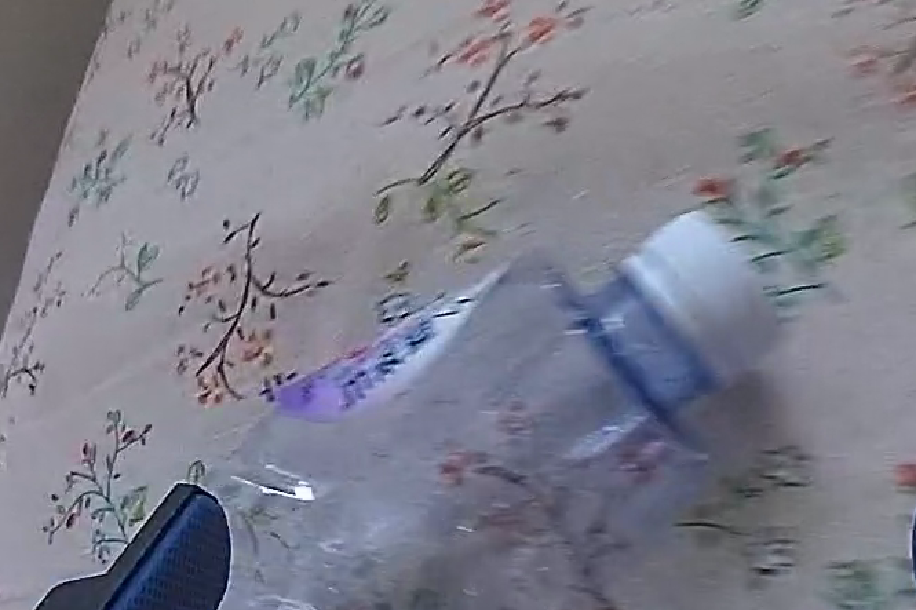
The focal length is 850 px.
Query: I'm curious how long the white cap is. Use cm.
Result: 3.0 cm.
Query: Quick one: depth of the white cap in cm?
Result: 14.9 cm.
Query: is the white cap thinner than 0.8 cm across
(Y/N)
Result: N.
